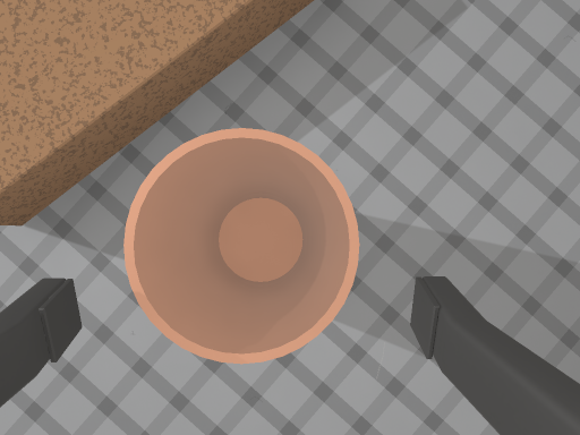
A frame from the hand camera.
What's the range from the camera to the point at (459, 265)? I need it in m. 0.231 metres
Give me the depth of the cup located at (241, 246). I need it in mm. 226 millimetres
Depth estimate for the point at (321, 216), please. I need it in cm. 16.8 centimetres
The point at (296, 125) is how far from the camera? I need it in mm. 233 millimetres
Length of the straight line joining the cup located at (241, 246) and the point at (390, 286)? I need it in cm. 8.2 centimetres
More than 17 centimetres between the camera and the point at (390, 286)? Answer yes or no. yes
